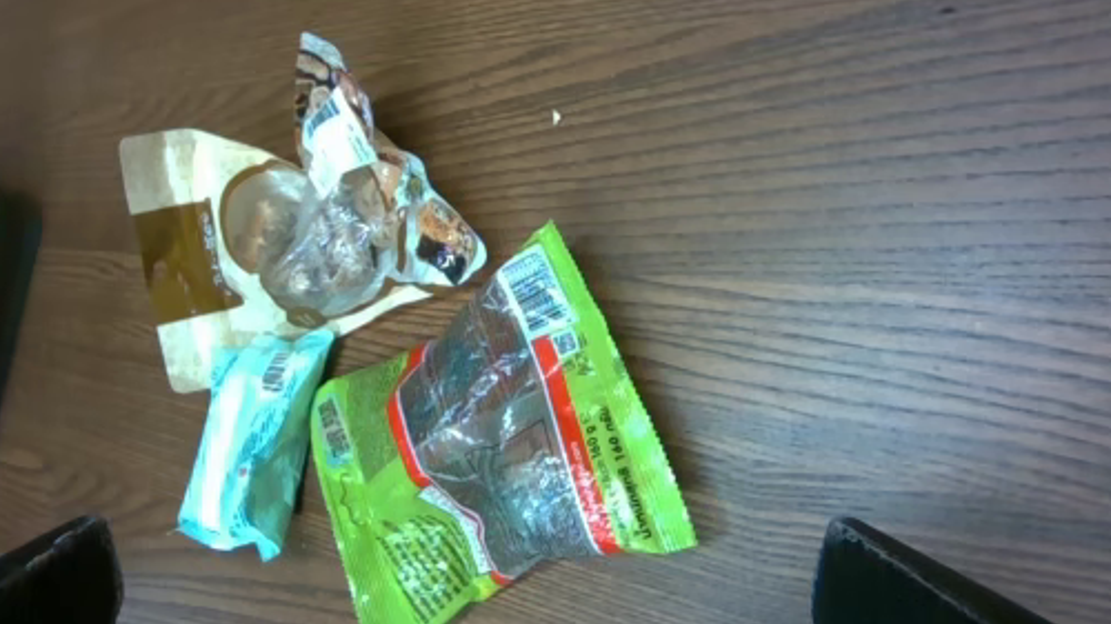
Question: If the pale green packet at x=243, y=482 stays put, which way does the white label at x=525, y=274 go to reach it, right or left?
Answer: Left.

Question: Which way does the white label have to go in the picture to reach the pale green packet? Up or down?
Answer: Down.

Question: In the robot's view, is the pale green packet narrower than 10 cm?
Answer: Yes.

